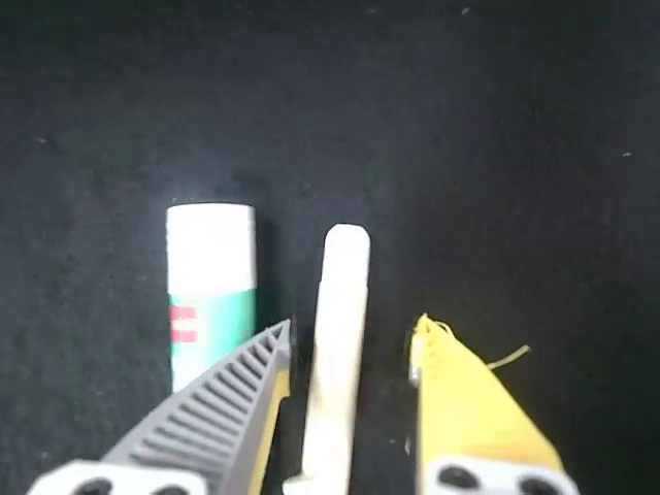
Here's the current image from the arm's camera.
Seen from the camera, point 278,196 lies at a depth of 125 mm.
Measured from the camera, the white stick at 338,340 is 122 mm away.
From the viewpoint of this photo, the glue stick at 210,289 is 113 mm away.
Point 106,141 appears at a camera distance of 127 mm.
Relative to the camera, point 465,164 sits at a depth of 123 mm.
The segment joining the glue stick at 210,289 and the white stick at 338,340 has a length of 35 mm.
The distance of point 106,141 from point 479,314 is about 110 mm.
